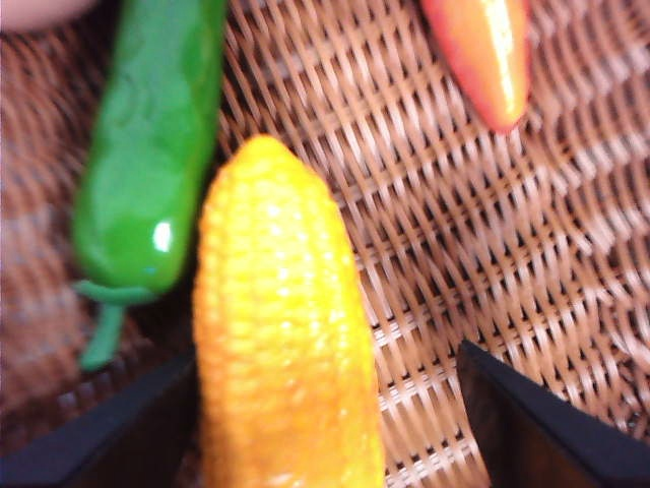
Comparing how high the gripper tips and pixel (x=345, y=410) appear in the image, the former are higher.
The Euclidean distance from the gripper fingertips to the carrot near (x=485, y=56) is 98 mm.
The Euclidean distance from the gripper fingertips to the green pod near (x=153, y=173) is 67 mm.
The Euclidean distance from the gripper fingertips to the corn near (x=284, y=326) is 25 mm.
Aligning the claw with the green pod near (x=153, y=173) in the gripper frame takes 47 mm left and 47 mm up.
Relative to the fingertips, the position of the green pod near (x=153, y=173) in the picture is higher.
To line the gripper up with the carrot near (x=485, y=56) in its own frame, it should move 45 mm right and 75 mm up.
